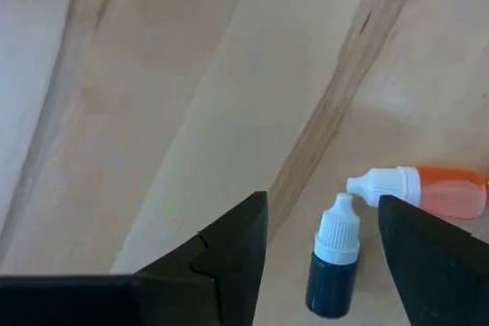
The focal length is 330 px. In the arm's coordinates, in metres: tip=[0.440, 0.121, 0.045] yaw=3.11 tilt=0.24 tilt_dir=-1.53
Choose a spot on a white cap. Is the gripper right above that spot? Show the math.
White cap: at (338, 232)
Spot straight below the gripper: (320, 189)
Error right in the image ≈ 0.005 m
Error up in the image ≈ -0.014 m
Image right, in the arm's axes = (cos(yaw), sin(yaw)) = (cos(3.11), sin(3.11)) = (-1.000, 0.032)
Image up, in the arm's axes = (-sin(yaw), cos(yaw)) = (-0.032, -1.000)
Move = error right * image right + error up * image up = 0.005 * (-1.000, 0.032) + (-0.014) * (-0.032, -1.000) = (-0.005, 0.014) m
Goal = tip + move = (0.440, 0.121) + (-0.005, 0.014) = (0.435, 0.135) m
Length of the move = sqrt((-0.005)^2 + 0.014^2) = 0.015 m
Lined up (within 0.02 m)? 0.015 < 0.02, so yes
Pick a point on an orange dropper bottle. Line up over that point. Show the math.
Orange dropper bottle: at (429, 189)
Spot straight below the gripper: (320, 189)
Error right in the image ≈ 0.038 m
Error up in the image ≈ 0.003 m
Image right, in the arm's axes = (cos(yaw), sin(yaw)) = (cos(3.11), sin(3.11)) = (-1.000, 0.032)
Image up, in the arm's axes = (-sin(yaw), cos(yaw)) = (-0.032, -1.000)
Move = error right * image right + error up * image up = 0.038 * (-1.000, 0.032) + 0.003 * (-0.032, -1.000) = (-0.038, -0.002) m
Goal = tip + move = (0.440, 0.121) + (-0.038, -0.002) = (0.402, 0.119) m
Length of the move = sqrt((-0.038)^2 + (-0.002)^2) = 0.038 m
Lined up before the move (within 0.02 m)? 0.038 >= 0.02, so no
